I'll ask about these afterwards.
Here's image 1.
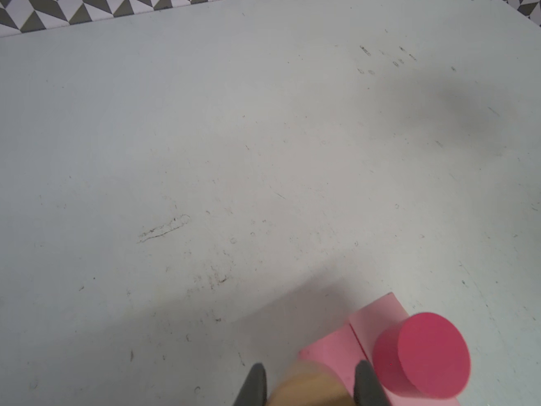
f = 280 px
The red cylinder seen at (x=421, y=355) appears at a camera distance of 97 mm.
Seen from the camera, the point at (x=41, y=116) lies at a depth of 289 mm.
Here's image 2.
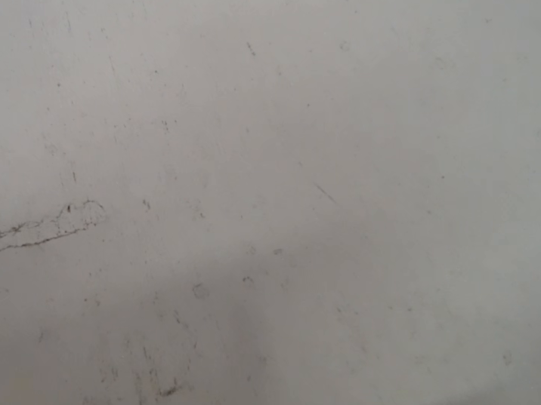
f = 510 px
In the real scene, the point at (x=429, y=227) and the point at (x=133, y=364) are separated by 109 mm, point to point.
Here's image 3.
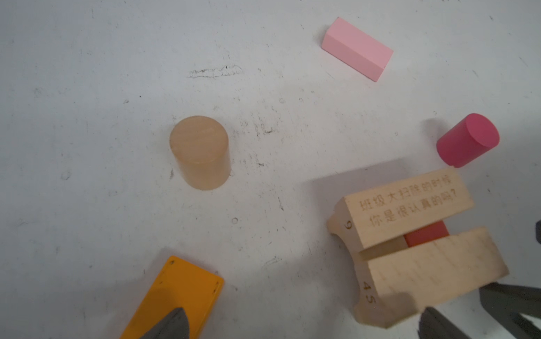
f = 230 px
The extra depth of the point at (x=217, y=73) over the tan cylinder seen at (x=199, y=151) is 67 mm.
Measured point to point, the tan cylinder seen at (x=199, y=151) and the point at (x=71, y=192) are 76 mm apart.
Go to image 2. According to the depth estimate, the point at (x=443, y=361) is 173 mm from the camera.
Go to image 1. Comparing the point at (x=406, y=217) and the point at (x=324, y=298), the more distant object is the point at (x=406, y=217).
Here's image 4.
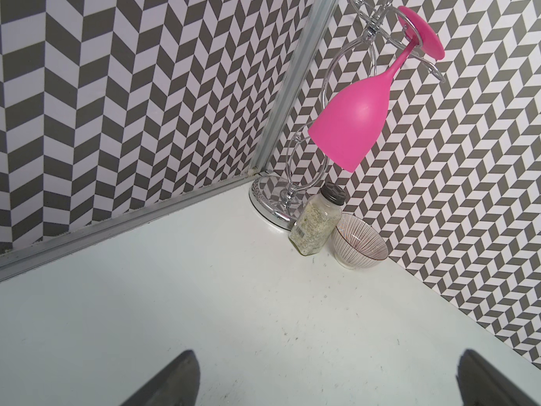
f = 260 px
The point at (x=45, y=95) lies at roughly 281 mm from the camera.
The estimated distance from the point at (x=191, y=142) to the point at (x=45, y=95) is 194 mm.
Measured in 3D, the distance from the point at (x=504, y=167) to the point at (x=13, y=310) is 683 mm.
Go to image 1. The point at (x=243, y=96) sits 310 mm from the camera.
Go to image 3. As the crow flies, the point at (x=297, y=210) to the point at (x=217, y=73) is 119 mm.
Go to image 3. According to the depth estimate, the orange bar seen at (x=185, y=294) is 109 mm from the camera.
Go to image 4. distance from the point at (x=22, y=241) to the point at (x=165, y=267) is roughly 150 mm
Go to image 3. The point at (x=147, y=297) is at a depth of 107 mm.
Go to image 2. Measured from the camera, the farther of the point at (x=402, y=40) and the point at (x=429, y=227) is the point at (x=402, y=40).
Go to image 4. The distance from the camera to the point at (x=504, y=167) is 425 mm.
